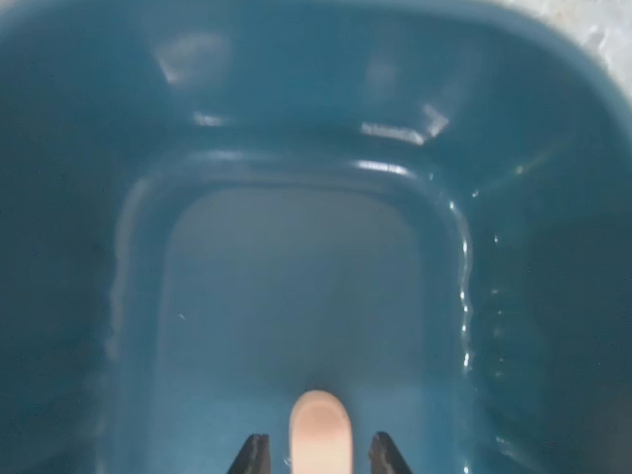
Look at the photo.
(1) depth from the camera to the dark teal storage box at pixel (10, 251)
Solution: It's roughly 86 mm from the lens.
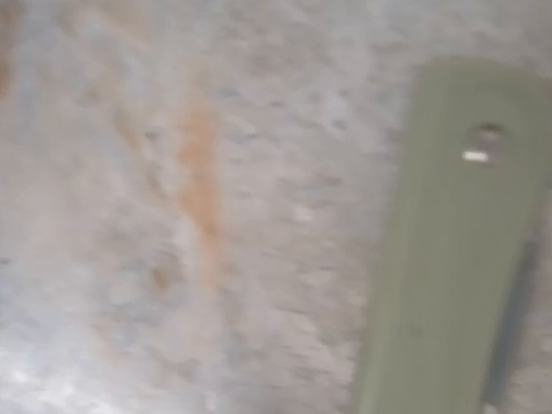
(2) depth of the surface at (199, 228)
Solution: It's roughly 98 mm from the lens.
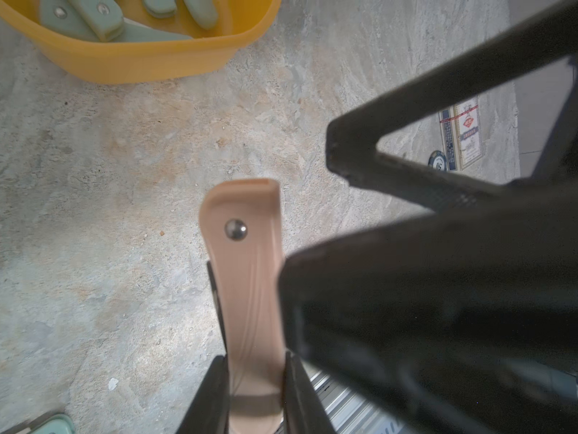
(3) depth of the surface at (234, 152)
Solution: It's roughly 212 mm from the lens.
